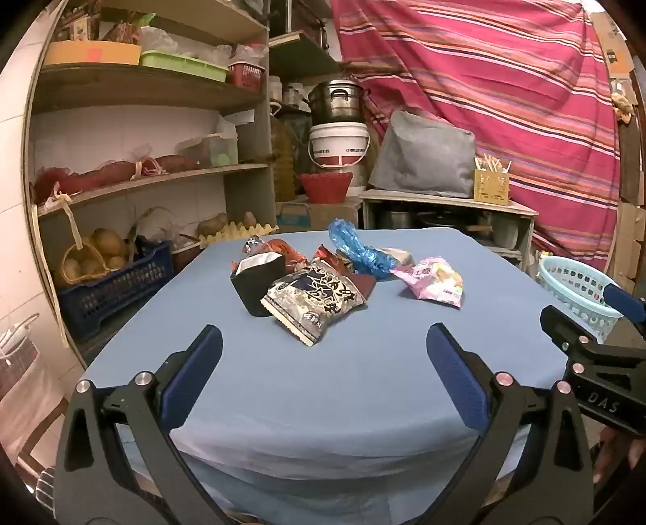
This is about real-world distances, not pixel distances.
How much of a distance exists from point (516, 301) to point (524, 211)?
685 millimetres

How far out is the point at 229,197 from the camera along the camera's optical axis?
3.471 ft

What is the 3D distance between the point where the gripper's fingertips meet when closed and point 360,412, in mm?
119

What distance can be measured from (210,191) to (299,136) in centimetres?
57.3

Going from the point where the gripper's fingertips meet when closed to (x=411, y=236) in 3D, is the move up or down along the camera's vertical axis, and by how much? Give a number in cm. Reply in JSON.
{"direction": "up", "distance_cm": 9.0}

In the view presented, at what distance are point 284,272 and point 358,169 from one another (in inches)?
37.81

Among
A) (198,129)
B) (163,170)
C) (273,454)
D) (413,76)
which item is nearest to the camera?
(273,454)

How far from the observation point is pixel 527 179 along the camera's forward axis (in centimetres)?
93.7

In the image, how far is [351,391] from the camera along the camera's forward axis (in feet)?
0.684

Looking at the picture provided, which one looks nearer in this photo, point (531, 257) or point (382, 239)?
point (382, 239)

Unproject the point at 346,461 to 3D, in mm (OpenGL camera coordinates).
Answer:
(20, -172, -157)

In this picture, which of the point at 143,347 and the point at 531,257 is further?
the point at 531,257

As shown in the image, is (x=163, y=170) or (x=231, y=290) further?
(x=163, y=170)

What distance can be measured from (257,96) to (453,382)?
1.047m

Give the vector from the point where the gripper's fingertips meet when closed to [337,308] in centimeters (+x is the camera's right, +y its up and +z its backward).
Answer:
(1.8, -2.9, -17.6)

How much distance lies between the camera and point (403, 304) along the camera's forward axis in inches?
13.33

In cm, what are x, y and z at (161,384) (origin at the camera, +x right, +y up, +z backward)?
(-5.3, -4.2, -6.2)

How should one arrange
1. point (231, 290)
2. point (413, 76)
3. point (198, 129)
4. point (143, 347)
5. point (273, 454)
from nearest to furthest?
point (273, 454) < point (143, 347) < point (231, 290) < point (198, 129) < point (413, 76)

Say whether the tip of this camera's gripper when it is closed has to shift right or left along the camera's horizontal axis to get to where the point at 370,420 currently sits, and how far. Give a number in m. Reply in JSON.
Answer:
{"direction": "right", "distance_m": 0.040}

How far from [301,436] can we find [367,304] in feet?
0.707

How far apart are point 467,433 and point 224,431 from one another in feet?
0.698

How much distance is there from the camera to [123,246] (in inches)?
20.30

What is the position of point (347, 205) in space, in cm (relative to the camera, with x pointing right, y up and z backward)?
(9.2, 19.9, -94.7)

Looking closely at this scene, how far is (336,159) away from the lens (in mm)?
1121

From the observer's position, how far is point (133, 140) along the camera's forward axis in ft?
1.872

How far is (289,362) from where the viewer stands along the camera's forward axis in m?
0.250

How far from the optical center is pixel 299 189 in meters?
1.297
